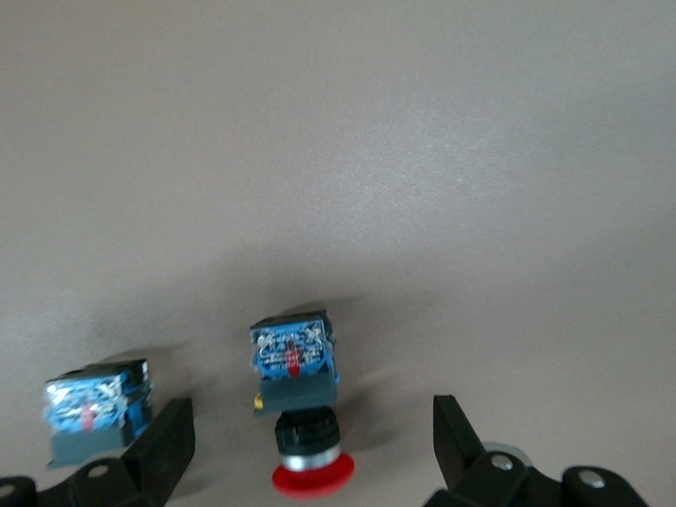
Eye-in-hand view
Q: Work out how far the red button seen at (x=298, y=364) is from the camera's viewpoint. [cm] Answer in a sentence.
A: The camera is separated from the red button seen at (x=298, y=364) by 18.3 cm.
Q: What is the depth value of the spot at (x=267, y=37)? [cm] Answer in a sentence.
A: The camera is separated from the spot at (x=267, y=37) by 20.1 cm.
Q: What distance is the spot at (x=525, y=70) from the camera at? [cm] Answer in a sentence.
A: Looking through the camera, the spot at (x=525, y=70) is about 19.8 cm away.
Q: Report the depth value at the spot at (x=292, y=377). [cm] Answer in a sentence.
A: The camera depth at the spot at (x=292, y=377) is 18.3 cm.
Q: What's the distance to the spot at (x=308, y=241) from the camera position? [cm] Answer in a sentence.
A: The spot at (x=308, y=241) has a depth from the camera of 20.6 cm.
